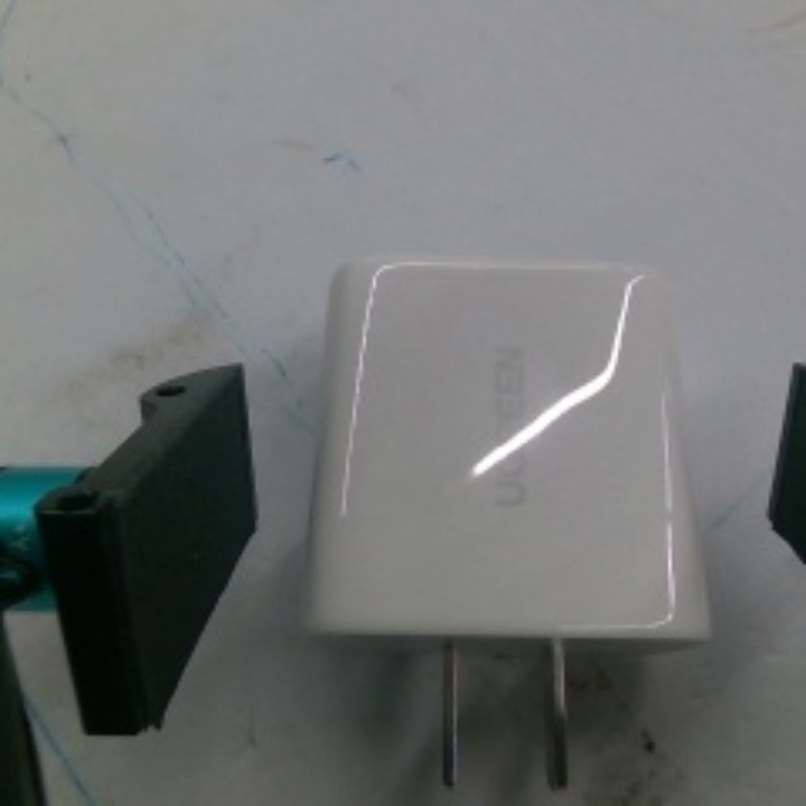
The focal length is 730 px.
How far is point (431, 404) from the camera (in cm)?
9.2
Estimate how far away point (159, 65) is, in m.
0.146
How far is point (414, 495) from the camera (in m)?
0.088
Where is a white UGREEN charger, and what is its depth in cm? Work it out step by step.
Pixel: (502, 512)
Edges: (314, 523), (693, 523)
Size in the image = 693 - 314 = 379 px
Physical size ≈ 4.6 cm
Depth = focal length * physical size / size in the image = 730 * 4.6 / 379 = 8.9 cm
